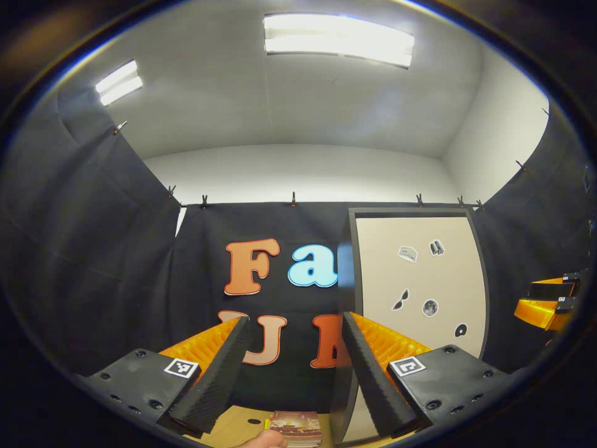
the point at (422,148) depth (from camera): 190 cm.
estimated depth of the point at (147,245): 70 cm.
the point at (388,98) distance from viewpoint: 136 cm.
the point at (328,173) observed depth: 181 cm.
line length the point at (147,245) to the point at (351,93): 198 cm.
